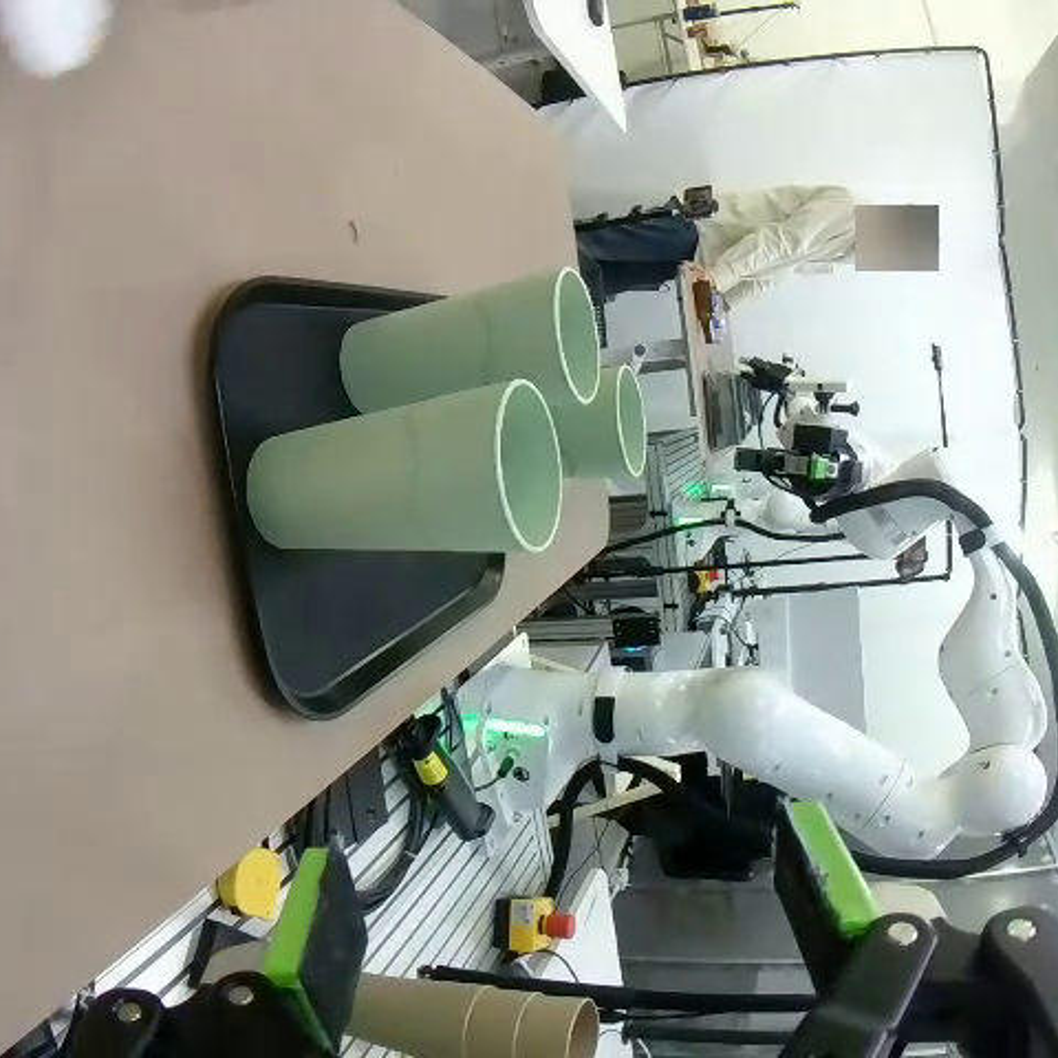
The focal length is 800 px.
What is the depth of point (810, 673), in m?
2.47
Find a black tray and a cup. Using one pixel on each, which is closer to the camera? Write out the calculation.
Black tray: at (340, 618), depth ≈ 48.1 cm
Cup: at (457, 472), depth ≈ 36.0 cm
Compare the depths: 36.0 < 48.1
Closer to the camera: cup
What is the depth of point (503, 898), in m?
1.05
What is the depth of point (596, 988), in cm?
62.7
